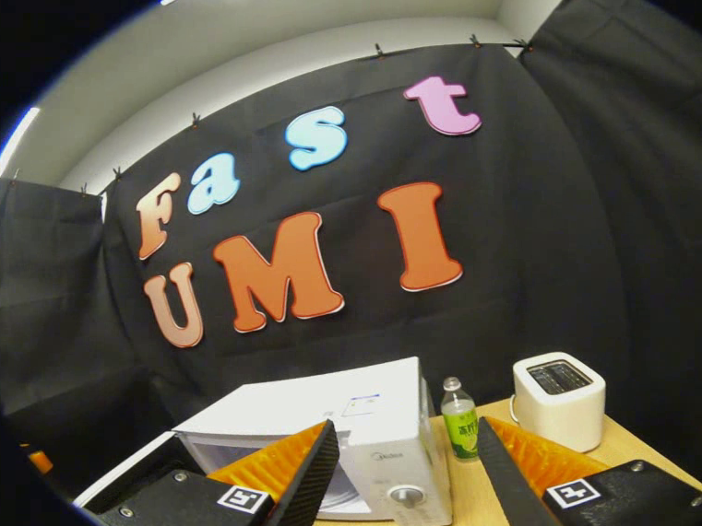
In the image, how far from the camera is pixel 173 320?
0.931 m

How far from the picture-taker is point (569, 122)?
63.6 cm

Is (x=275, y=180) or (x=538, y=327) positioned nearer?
(x=538, y=327)

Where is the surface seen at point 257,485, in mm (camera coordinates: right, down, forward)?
(-44, 97, 82)

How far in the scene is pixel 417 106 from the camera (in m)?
0.757

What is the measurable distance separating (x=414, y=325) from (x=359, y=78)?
2.950ft

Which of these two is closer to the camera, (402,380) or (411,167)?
(402,380)

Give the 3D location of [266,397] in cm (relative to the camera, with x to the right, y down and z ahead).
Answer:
(-18.2, 29.7, 51.7)

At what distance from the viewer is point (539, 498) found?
4.8cm

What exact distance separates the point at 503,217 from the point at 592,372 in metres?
0.488

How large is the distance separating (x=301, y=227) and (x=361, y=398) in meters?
0.533

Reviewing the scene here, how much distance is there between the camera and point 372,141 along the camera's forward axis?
761 mm

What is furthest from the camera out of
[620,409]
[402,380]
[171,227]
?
[171,227]

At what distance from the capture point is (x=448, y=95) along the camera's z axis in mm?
738

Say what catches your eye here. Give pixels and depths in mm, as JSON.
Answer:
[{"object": "white toaster", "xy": [558, 400], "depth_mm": 314}, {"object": "green-labelled bottle", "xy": [460, 419], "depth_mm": 405}, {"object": "microwave", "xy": [371, 432], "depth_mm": 280}]

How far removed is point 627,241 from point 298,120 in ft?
3.472

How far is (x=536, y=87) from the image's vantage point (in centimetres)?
66.0

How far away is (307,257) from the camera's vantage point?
0.779 meters
